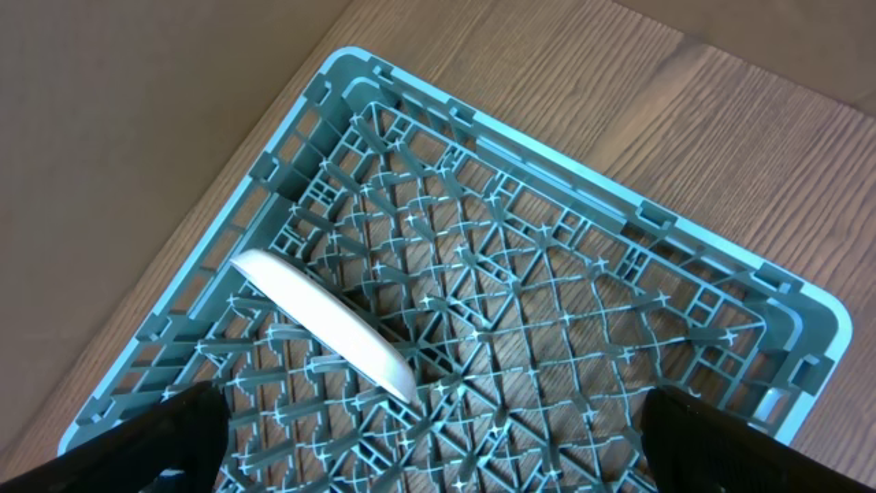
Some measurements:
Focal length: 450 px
Operator: How far should you strafe to line up with the teal plastic tray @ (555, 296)?
Robot: Right 0.117 metres.
Operator: how much further forward from the gripper tips to the teal plastic tray
Robot: Approx. 0.307 metres.
